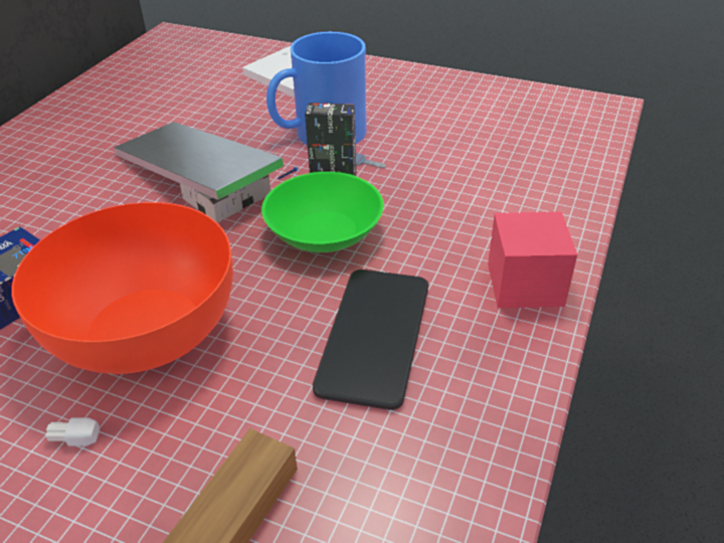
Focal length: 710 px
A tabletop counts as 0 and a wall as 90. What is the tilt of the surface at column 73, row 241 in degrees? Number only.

83

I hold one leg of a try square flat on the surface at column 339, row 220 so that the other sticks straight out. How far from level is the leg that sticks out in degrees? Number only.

90

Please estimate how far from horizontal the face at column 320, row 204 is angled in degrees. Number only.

37

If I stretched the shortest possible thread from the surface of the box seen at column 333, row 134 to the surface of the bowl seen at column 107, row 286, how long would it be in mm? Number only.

155

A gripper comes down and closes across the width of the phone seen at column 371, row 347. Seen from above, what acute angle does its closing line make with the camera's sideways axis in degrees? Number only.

13

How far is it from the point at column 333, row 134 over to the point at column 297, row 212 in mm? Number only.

86

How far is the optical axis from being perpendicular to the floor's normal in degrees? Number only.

41

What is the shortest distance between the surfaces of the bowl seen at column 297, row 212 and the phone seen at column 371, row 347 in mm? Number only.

24

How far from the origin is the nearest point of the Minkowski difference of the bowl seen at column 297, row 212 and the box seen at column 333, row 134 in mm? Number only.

9

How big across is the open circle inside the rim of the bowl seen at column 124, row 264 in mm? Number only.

166

